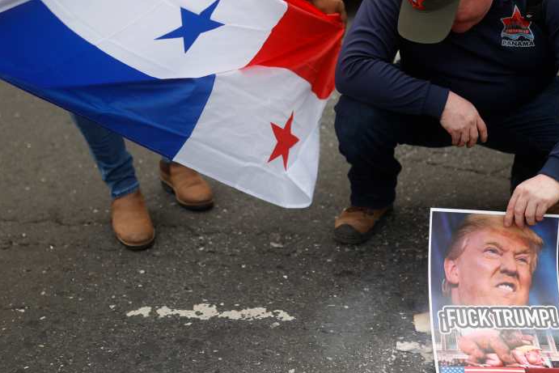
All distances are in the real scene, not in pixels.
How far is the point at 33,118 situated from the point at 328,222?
7.32 ft

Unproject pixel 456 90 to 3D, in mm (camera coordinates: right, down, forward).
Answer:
(587, -319, 2583)

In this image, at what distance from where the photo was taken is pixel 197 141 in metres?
2.60

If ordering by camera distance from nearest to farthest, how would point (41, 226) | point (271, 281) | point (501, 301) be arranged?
point (501, 301) < point (271, 281) < point (41, 226)

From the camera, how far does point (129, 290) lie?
9.27ft

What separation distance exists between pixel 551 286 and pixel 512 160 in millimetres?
1278

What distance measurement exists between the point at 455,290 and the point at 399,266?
0.48m

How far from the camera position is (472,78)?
8.32ft

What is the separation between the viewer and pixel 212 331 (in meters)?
2.55

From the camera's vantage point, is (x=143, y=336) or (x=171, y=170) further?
(x=171, y=170)

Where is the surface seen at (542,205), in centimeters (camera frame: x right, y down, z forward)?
(75, 6, 221)

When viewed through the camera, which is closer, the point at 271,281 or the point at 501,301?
the point at 501,301

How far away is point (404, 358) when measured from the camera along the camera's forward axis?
2328 millimetres

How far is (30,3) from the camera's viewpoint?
7.62ft

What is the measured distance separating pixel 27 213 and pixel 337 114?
1511mm

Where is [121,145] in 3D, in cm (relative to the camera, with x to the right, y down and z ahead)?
(-62, -16, 308)

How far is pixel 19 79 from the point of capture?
7.81 ft

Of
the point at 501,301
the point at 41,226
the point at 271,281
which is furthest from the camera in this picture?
the point at 41,226

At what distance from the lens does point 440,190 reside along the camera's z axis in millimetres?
3303

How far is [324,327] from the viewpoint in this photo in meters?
2.51

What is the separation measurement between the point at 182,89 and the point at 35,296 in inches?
37.4

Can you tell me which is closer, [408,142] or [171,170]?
[408,142]

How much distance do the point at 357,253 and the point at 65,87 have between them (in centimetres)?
119
